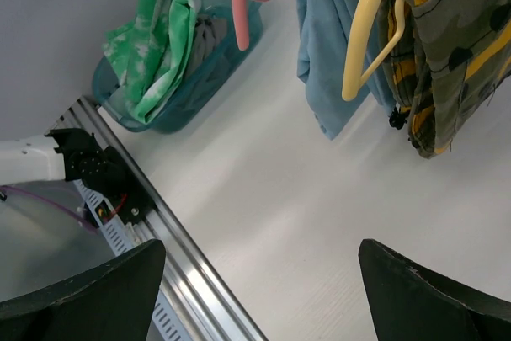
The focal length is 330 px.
Estimate how much forward motion is left before the fingertips draw even with the blue cloth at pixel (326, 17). (in cm) Round it.
22 cm.
Side offset from my fingertips to the blue cloth in cm? Round it.
5 cm to the right.
